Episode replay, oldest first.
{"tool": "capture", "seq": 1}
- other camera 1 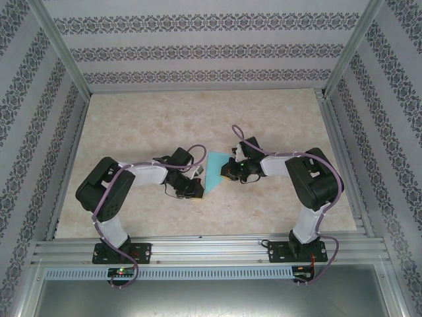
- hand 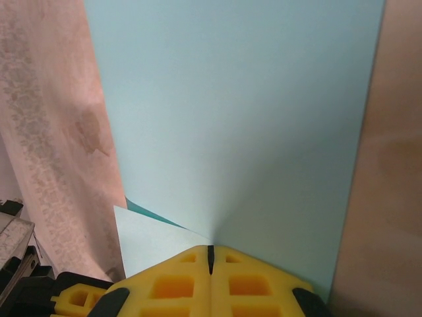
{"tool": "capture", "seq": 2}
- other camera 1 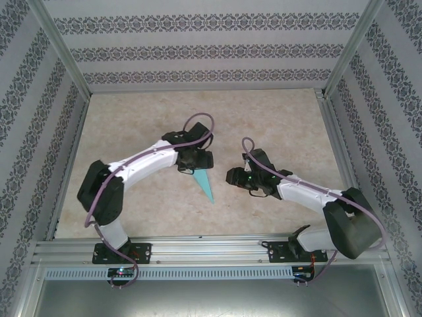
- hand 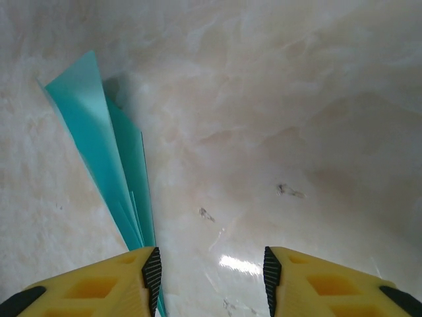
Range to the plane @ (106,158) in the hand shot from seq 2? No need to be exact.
roughly 7 inches
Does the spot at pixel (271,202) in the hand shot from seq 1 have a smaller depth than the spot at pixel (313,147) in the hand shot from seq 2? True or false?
true
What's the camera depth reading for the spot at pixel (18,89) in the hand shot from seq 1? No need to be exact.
roughly 11 inches
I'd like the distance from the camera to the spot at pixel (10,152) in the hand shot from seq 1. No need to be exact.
roughly 20 inches
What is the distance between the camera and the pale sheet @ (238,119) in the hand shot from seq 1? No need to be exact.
roughly 3 inches
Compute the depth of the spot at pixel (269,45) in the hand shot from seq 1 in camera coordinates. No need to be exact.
roughly 2 inches
